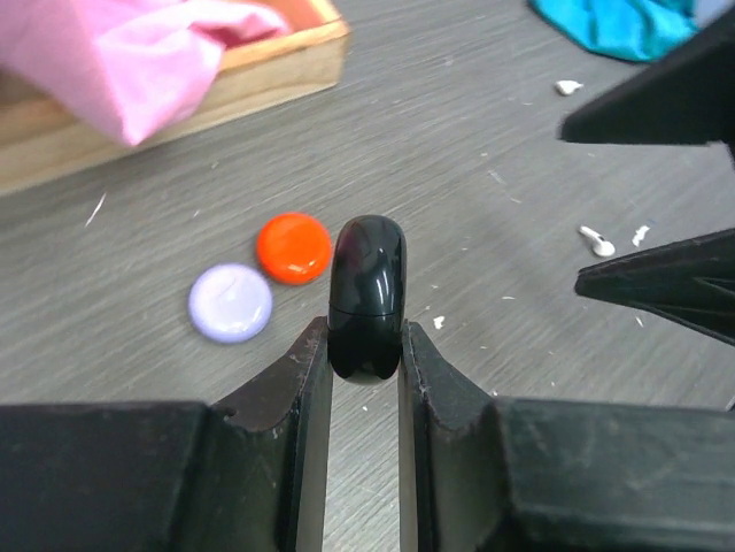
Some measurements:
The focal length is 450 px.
[INFO] pixel (213, 296) distance from viewpoint: 264 millimeters
[INFO] pixel (211, 223) distance from viewpoint: 304 millimeters
[INFO] pixel (165, 99) distance from viewpoint: 255 millimeters
